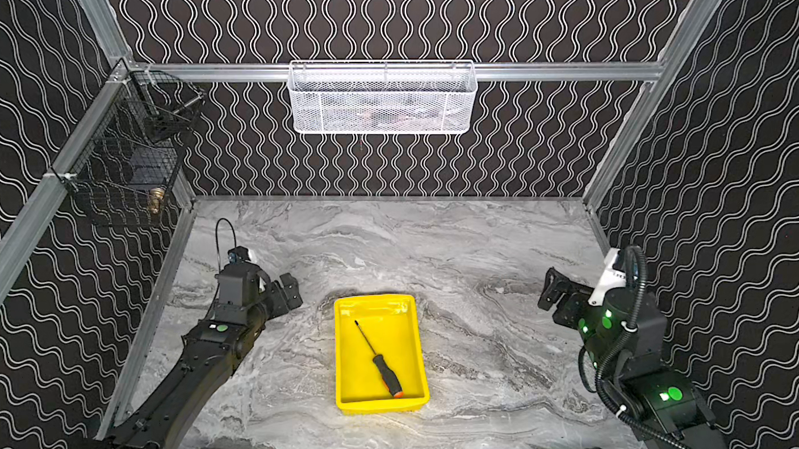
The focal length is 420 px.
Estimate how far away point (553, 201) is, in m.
1.225
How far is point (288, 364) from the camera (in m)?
0.920
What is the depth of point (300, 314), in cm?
99.5
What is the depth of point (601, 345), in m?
0.564
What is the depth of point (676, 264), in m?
0.916
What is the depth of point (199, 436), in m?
0.827
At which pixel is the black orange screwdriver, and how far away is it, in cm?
(388, 379), 87.6 cm
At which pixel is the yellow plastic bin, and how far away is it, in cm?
(390, 324), 96.5 cm
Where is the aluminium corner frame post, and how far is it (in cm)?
(630, 135), 106.7 cm
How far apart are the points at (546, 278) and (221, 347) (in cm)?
52.3
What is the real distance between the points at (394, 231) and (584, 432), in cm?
62.8
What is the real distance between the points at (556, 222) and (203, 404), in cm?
101.2
